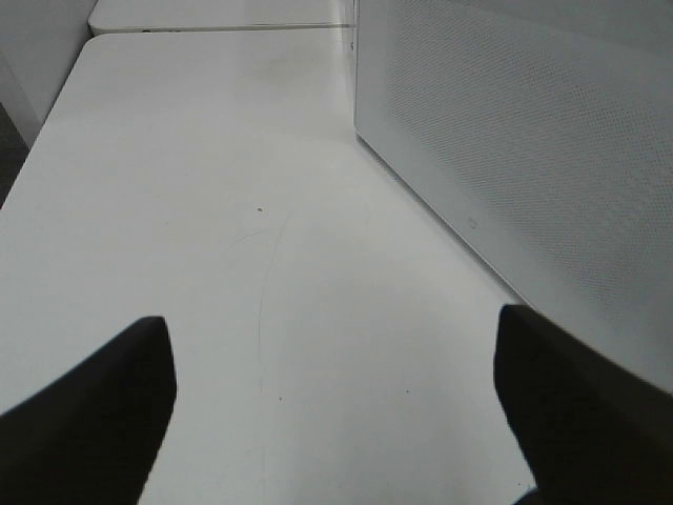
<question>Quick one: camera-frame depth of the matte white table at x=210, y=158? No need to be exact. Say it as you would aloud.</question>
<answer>fifty-five centimetres</answer>
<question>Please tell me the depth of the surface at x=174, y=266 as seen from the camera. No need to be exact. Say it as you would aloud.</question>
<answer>forty-six centimetres</answer>
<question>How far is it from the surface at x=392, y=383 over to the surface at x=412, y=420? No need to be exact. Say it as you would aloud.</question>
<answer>three centimetres</answer>
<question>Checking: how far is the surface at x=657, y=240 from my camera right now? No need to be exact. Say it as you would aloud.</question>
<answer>twenty-nine centimetres</answer>
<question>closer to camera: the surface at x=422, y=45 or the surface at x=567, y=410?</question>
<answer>the surface at x=567, y=410</answer>
